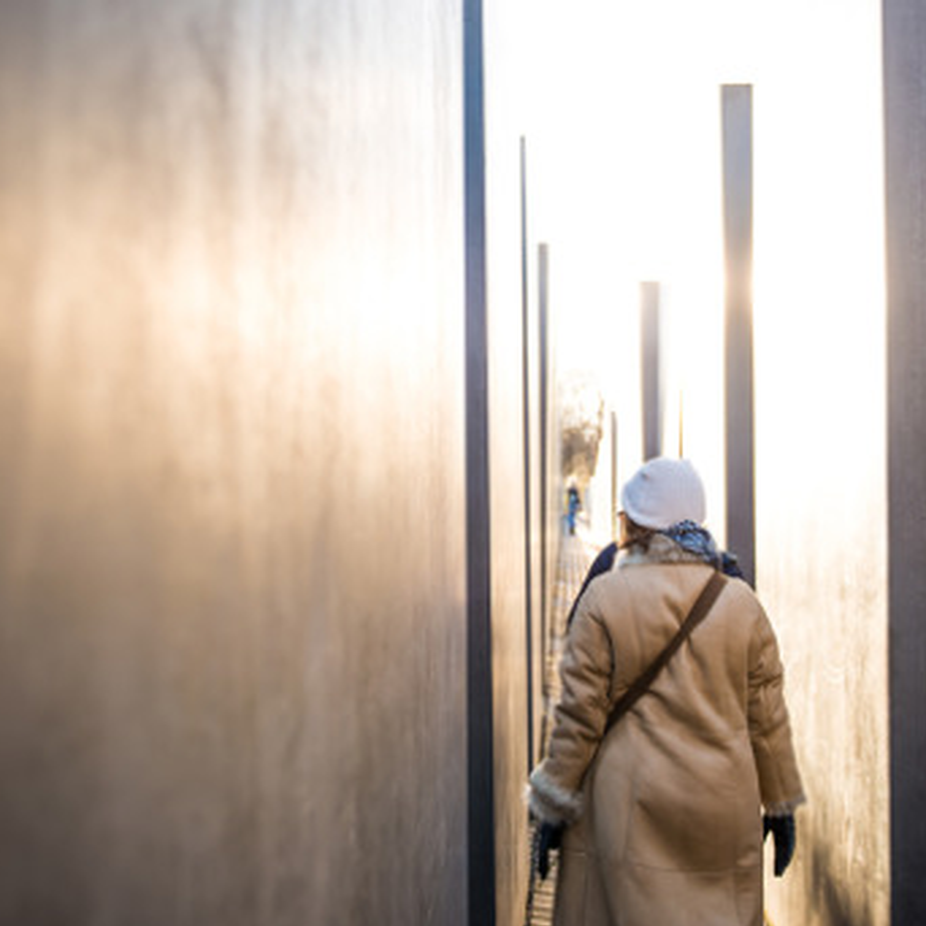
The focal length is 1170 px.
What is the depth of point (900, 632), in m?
2.839
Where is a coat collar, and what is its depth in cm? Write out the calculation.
Pixel: (656, 553)
Opposite edges: (615, 561), (702, 556)
Apparent size = sqrt((702 - 615)**2 + (561 - 556)**2) = 87 px
Physical size ~ 21.5 cm
Depth = focal length * physical size / apparent size = 1170 * 21.5 / 87 = 289.1 cm
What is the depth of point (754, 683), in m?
2.888
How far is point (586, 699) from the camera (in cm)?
280.0
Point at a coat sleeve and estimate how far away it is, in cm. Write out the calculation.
Pixel: (575, 716)
Opposite edges: (553, 821), (591, 594)
Apparent size = sqrt((591 - 553)**2 + (821 - 594)**2) = 230 px
Physical size ~ 55.7 cm
Depth = focal length * physical size / apparent size = 1170 * 55.7 / 230 = 283.3 cm
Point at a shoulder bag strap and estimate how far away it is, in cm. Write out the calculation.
Pixel: (670, 651)
Opposite edges: (602, 732), (724, 578)
Apparent size = sqrt((724 - 602)**2 + (732 - 578)**2) = 196 px
Physical size ~ 47.6 cm
Depth = focal length * physical size / apparent size = 1170 * 47.6 / 196 = 284.1 cm
